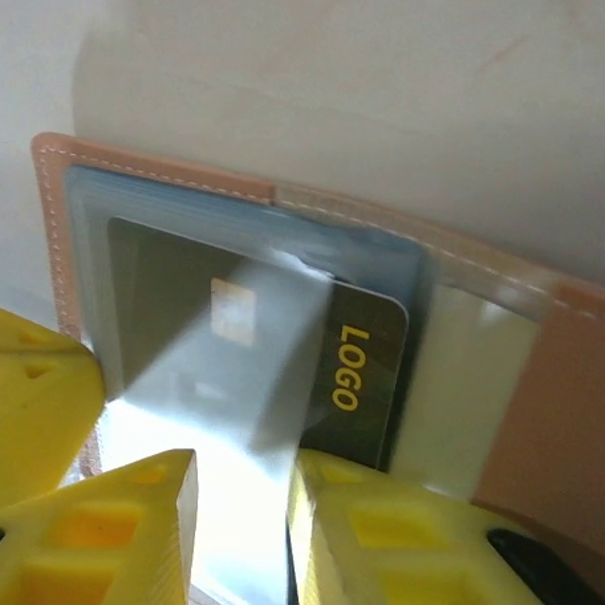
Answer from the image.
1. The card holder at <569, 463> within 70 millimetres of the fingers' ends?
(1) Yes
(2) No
1
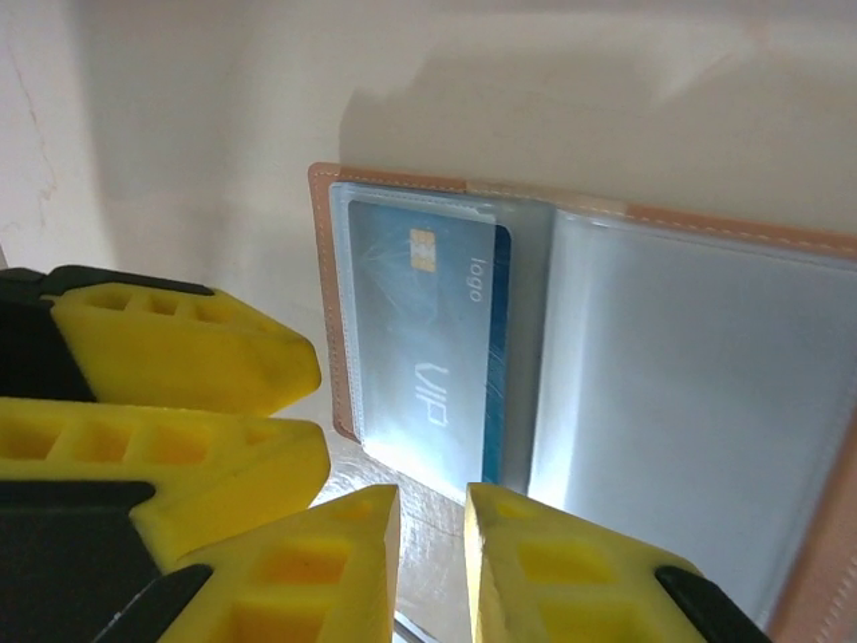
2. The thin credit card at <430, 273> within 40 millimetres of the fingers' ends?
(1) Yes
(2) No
2
